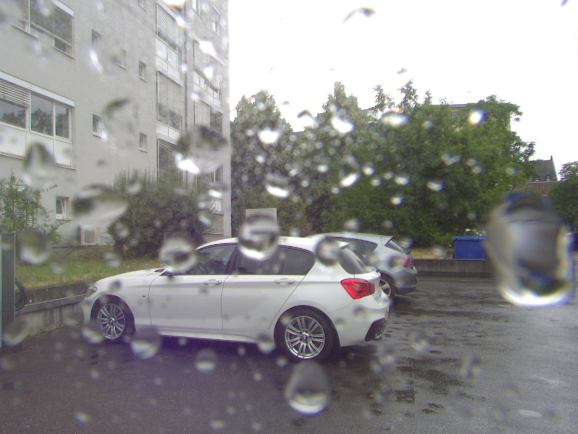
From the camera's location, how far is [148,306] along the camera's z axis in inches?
239

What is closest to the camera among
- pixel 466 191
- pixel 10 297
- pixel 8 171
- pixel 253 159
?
pixel 10 297

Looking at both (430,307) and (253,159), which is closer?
(430,307)

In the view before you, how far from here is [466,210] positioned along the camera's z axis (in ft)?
77.7

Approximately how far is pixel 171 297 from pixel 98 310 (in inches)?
44.2

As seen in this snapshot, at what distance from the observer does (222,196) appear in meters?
30.2

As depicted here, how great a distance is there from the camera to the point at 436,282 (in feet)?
48.5

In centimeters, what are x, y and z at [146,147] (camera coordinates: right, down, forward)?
(-640, -302, 2083)

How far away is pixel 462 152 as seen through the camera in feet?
73.7

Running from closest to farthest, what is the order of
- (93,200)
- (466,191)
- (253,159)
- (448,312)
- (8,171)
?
1. (448,312)
2. (8,171)
3. (93,200)
4. (466,191)
5. (253,159)

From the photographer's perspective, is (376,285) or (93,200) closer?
(376,285)

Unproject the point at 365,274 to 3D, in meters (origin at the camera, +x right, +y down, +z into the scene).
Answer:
(0.86, 0.64, 5.67)

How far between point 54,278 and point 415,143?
1900 cm

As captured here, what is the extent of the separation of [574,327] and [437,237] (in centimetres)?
1465

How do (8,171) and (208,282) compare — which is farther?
(8,171)

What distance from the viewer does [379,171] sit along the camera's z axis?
80.0 ft

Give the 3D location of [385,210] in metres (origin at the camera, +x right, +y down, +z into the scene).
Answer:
(4.50, -0.26, 23.64)

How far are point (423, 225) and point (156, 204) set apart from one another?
15075 millimetres

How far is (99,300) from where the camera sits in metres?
6.38

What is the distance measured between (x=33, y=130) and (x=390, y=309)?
12.7 m

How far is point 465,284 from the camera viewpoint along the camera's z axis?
47.5ft

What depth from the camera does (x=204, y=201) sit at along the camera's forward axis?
46.3 ft

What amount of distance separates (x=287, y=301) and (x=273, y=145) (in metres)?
34.9
